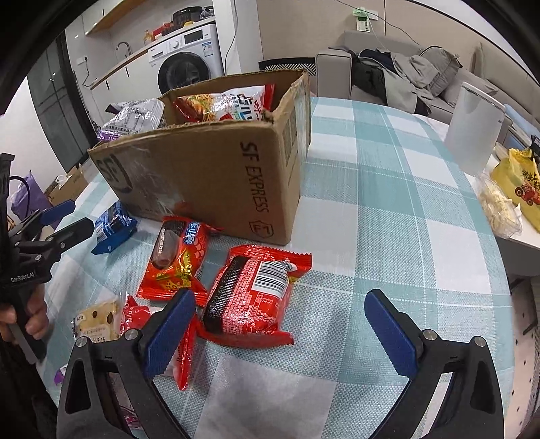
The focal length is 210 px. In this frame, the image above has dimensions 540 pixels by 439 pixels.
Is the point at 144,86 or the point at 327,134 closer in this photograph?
the point at 327,134

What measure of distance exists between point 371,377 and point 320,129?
1.145ft

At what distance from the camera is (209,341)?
0.441 feet

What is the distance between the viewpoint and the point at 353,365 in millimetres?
117

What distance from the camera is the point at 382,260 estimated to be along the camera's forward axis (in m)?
0.164

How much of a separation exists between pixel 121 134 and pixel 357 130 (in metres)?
0.344

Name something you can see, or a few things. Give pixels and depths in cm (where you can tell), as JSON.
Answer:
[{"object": "blue snack packet", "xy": [113, 226], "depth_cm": 18.3}, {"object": "clear bag", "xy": [500, 206]}, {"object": "white bin", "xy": [476, 132]}, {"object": "cardboard SF box", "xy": [216, 176], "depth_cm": 12.8}, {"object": "pale cake packet", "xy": [98, 321]}, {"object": "barcode", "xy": [271, 278], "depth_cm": 13.3}]

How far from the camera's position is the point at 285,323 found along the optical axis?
14.1 cm

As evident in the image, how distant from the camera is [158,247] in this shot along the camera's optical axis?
15.6 centimetres

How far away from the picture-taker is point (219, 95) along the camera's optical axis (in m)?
0.180

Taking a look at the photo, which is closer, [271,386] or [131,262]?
[271,386]

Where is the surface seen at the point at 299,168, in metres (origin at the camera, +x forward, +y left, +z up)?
(0.183, -0.018, 0.060)

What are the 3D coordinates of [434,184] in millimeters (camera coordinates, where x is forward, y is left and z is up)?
(219, -211, 67)

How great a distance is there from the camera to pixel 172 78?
1.210 meters

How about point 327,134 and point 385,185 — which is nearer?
point 385,185

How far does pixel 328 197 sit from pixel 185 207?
14.4cm

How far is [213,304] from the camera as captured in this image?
0.122 meters

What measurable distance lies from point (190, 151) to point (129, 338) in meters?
0.109
